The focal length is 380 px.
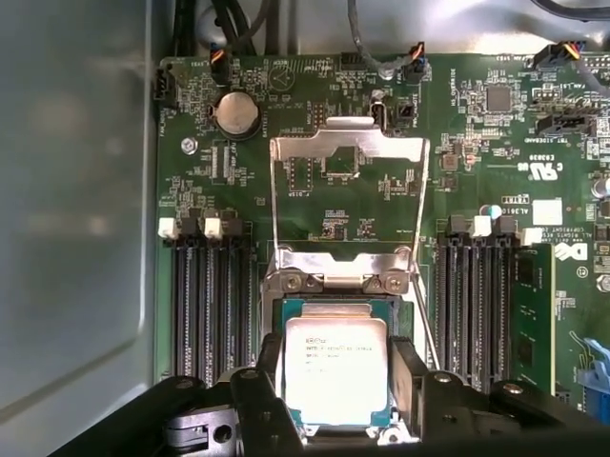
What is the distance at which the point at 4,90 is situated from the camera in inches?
3.74

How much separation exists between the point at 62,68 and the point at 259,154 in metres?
0.084

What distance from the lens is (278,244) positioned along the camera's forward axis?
0.178 metres

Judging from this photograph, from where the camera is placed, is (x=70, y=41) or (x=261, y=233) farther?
(x=261, y=233)

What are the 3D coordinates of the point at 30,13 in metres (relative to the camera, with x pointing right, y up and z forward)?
(-0.076, 0.060, 0.103)

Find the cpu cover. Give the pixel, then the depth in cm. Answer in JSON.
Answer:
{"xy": [324, 136], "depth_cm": 14.2}

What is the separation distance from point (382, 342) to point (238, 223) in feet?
0.258

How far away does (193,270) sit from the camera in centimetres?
17.6

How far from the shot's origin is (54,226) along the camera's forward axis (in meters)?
0.117

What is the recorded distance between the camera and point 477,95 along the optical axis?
175 mm

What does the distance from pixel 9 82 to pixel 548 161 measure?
0.204 m

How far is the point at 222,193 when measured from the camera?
0.180 meters

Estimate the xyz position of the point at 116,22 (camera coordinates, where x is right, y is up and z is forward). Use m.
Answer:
(-0.076, 0.085, 0.150)

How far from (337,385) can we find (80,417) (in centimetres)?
9.5

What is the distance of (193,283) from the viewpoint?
17.6 centimetres

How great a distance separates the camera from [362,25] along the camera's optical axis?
7.57 inches

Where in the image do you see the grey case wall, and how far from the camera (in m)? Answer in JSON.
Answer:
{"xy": [77, 190], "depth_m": 0.127}

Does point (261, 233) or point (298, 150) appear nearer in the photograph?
point (298, 150)

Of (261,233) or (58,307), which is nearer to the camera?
(58,307)
